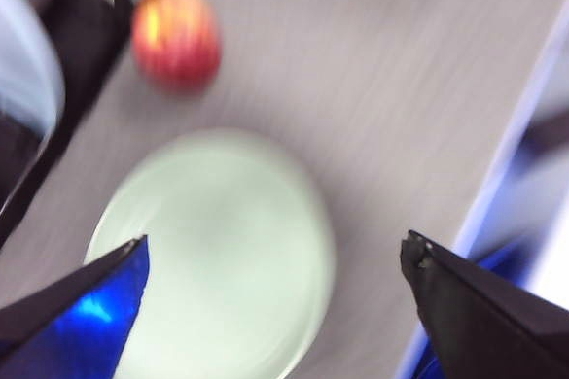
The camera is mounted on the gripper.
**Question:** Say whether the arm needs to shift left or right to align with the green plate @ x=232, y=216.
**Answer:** Left!

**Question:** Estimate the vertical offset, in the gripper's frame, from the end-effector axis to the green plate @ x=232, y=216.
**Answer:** Move the gripper 10.4cm down.

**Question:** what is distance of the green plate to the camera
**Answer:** Looks like 37.1cm.

